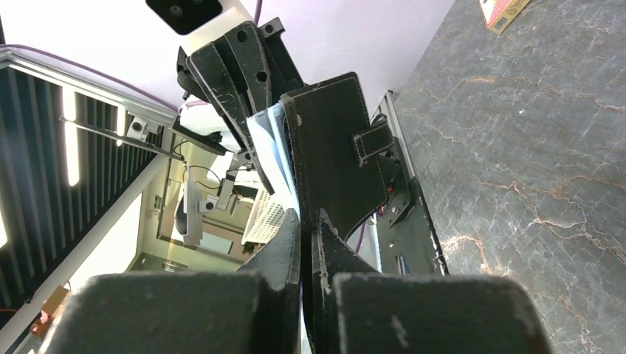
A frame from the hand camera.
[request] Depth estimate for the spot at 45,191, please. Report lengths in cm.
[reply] 304.9 cm from the camera.
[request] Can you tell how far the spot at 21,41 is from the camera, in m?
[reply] Roughly 0.744 m.
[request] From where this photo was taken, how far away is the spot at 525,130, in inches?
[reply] It's roughly 12.1 in from the lens.
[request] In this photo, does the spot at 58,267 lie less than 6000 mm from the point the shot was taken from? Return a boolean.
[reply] True
